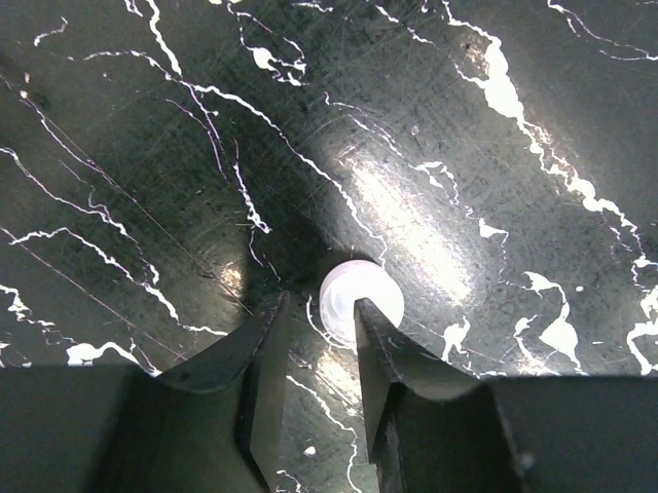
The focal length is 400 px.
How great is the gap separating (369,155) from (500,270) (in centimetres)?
7.2

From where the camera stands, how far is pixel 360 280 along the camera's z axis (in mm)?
147

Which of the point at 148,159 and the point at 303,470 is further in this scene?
the point at 303,470

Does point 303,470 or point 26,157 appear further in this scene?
point 303,470

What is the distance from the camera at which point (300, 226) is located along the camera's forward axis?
5.98 inches

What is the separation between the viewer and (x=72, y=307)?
0.502ft

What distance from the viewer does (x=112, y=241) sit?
0.148m

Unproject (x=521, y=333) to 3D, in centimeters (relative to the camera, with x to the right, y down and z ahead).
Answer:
(8.3, 3.6, 17.2)

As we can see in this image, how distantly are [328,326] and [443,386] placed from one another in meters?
0.081

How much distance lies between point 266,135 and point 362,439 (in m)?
0.137

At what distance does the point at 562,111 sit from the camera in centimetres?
14.8

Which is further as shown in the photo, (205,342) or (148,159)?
(205,342)

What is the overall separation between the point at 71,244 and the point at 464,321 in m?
0.157

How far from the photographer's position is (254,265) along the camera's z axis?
0.154 m

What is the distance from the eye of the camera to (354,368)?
6.70 inches

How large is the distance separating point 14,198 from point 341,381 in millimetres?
142

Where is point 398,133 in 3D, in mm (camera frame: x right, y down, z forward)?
(25, -43, 145)

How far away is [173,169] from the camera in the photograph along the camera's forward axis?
143mm

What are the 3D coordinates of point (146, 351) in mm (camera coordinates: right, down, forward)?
(-74, 41, 160)

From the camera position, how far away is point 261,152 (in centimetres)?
14.3

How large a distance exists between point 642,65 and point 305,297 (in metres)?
0.152
